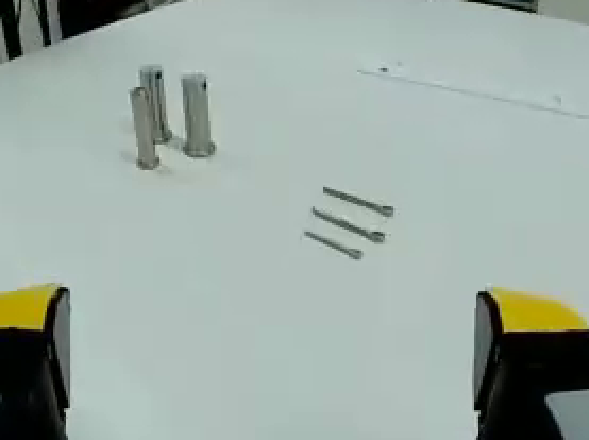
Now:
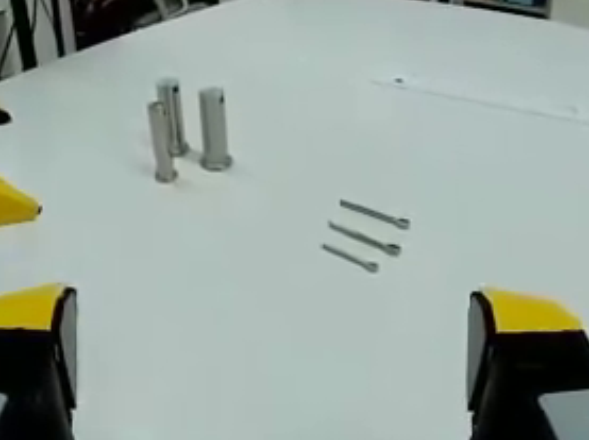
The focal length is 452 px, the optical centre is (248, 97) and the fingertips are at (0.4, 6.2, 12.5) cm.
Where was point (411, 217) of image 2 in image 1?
[395, 204]
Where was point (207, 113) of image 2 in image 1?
[190, 100]
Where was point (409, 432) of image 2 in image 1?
[397, 425]
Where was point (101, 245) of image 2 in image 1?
[85, 236]
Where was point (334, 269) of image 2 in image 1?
[319, 257]
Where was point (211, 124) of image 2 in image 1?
[194, 110]
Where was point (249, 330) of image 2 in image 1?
[233, 319]
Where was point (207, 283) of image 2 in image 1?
[190, 272]
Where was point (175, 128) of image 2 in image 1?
[158, 115]
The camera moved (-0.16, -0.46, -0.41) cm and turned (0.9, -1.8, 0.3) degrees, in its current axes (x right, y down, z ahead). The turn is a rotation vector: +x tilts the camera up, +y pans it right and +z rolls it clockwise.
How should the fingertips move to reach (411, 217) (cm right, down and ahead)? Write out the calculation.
In image 1: (395, 204)
Lens distortion: too large to triangulate
Estimated depth ~ 28.6 cm
Right of the camera ~ 11.1 cm
Down from the camera ~ 8.2 cm
From the fingertips = (right, down, depth) - fingertips = (11.1, 8.2, 28.6) - (0.4, 6.2, 12.5) = (10.7, 2.0, 16.1) cm
Between the fingers? no
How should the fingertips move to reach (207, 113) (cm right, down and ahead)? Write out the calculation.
In image 1: (190, 100)
Lens distortion: small
Without the rotation = (190, 100) rotated by (-0.9, 1.8, -0.3) degrees = (204, 107)
Disparity in y = 107 - 113 = -6 px, too small to triangulate
Estimated depth ~ 34.3 cm
Right of the camera = (x - centre x) * depth / focal length = (207 - 248) * 34.3 / 452 = -3.1 cm
Down from the camera = (y - centre y) * depth / focal length = (113 - 97) * 34.3 / 452 = 1.2 cm
From the fingertips = (right, down, depth) - fingertips = (-3.1, 1.2, 34.3) - (0.4, 6.2, 12.5) = (-3.5, -5.0, 21.8) cm
Between the fingers? no
